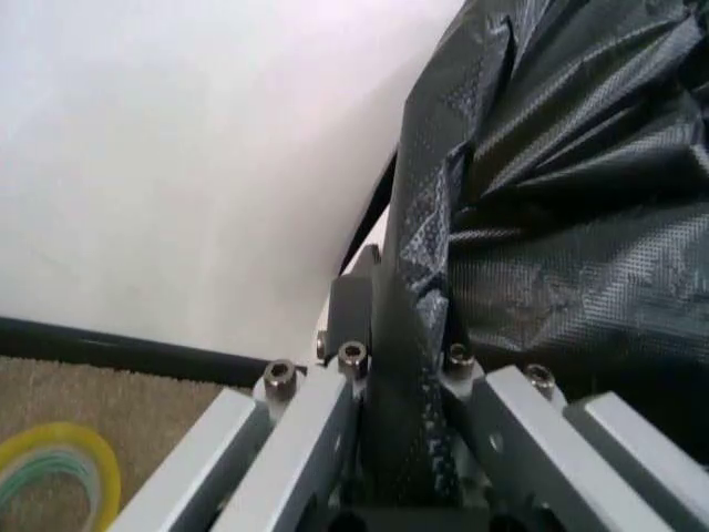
Which is nearer to the camera, would you say: pixel (x=401, y=48) or pixel (x=325, y=441)? Tell me briefly. Answer: Pixel (x=325, y=441) is in front.
Depth-wise, how much farther is pixel (x=81, y=385) than pixel (x=393, y=88)? Tell me briefly. Answer: It's 11.7 cm farther away.
Along the viewing direction, how far away is pixel (x=124, y=267)? Tell me briefly. Answer: About 36.4 cm.
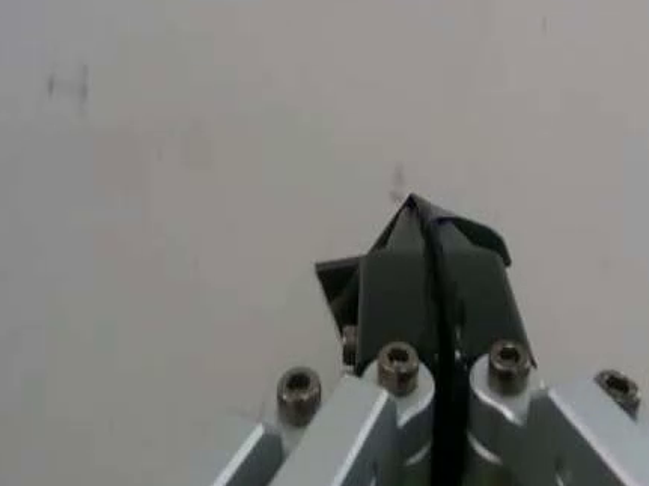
Which is nearer to the camera, would you say: pixel (x=116, y=426) or pixel (x=536, y=184)? Tell me briefly. Answer: Pixel (x=116, y=426) is in front.
Depth-wise, how much farther is pixel (x=625, y=196) than pixel (x=298, y=80)? Tell me briefly. Answer: It's 16.9 cm farther away.
Along the viewing direction, how far away is pixel (x=372, y=56)? Tell me briefly. Answer: About 46.8 cm.
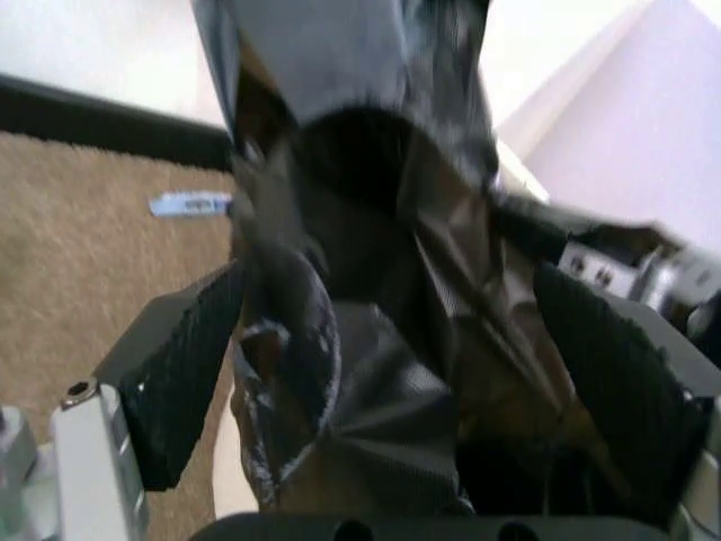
Which is nearer to the camera, would you say: pixel (x=279, y=180) or pixel (x=121, y=49)? Tell me briefly. Answer: Pixel (x=279, y=180) is in front.
Depth-wise, how much farther is pixel (x=673, y=214) than pixel (x=687, y=262)? Tell me briefly. Answer: It's 39.4 cm farther away.
Along the viewing direction, how far away is pixel (x=668, y=133)? Tell me briefly. Answer: About 53.8 cm.
